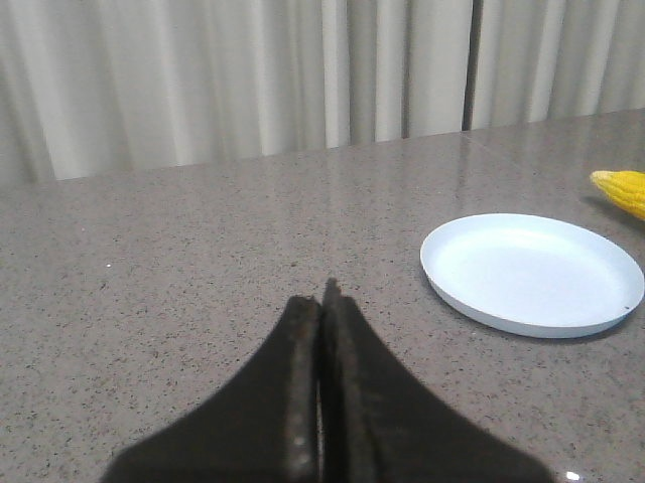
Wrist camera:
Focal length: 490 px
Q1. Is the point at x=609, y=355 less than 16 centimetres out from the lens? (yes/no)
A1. no

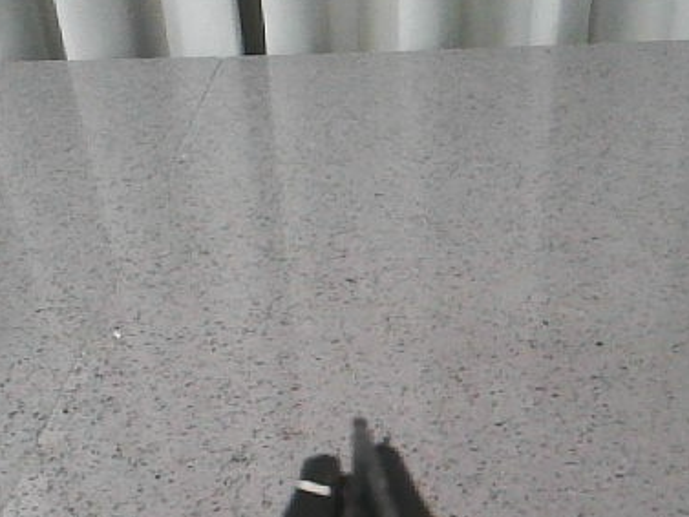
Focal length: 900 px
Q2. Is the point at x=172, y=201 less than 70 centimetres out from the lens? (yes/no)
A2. yes

